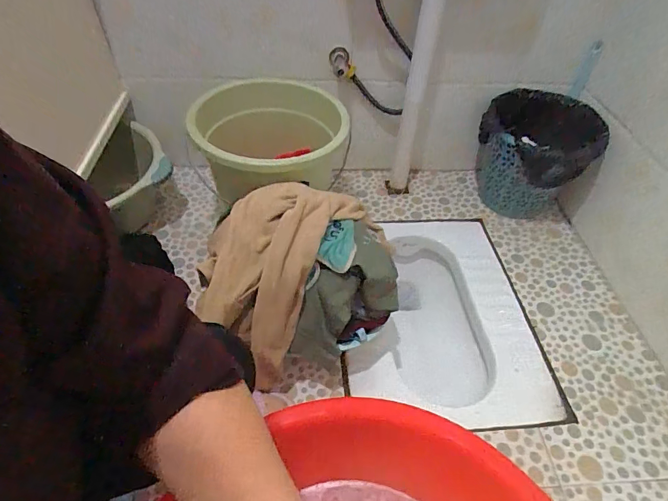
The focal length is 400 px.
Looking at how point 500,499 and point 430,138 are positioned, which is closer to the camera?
point 500,499

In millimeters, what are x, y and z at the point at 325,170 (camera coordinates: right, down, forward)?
(-23, -212, 1067)

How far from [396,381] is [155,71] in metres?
0.907

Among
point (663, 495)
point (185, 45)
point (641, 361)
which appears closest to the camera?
point (663, 495)

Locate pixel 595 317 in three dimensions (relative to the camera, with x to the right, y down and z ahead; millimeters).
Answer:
(561, 143, 864)

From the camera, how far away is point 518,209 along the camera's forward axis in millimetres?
1036

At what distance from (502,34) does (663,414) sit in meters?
0.791

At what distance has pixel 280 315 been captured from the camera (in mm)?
627

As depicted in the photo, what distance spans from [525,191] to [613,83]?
34.3cm

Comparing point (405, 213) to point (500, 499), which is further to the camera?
point (405, 213)

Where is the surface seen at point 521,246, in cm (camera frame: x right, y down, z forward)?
(45.8, -1.1, 98.6)

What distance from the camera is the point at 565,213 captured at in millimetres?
1001

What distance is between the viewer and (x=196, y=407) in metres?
0.256

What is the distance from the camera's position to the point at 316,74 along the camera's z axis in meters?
0.976

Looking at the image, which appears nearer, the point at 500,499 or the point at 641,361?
the point at 500,499

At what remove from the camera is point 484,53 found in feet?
2.877

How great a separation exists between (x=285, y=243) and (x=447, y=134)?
2.228 feet

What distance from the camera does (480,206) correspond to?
3.496ft

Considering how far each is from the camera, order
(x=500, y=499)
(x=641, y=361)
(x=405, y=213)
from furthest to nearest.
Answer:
(x=405, y=213)
(x=641, y=361)
(x=500, y=499)

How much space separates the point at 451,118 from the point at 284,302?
714 mm

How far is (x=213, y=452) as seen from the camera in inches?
9.88

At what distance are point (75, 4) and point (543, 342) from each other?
1161 millimetres

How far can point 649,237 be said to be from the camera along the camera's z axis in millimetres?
853
